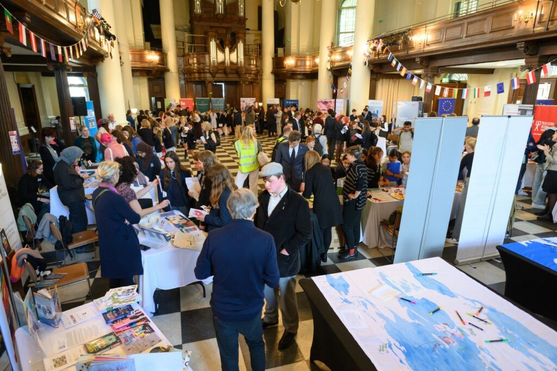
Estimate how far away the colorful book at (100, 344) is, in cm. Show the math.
Edge pixels: (85, 350), (118, 337)
Real size ≈ 20.9 cm
Apparent size = √((118 − 85)² + (350 − 337)²) = 35 px
Focal length ≈ 320 px
Depth = focal length × real size ÷ apparent size = 320 × 20.9 ÷ 35 = 191.1 cm
